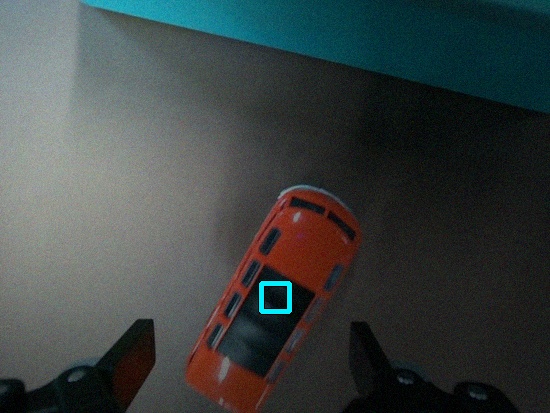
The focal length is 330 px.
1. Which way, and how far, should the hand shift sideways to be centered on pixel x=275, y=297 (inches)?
Right by 0.4 inches
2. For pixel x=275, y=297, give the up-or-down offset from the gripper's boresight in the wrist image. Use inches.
Up by 0.7 inches
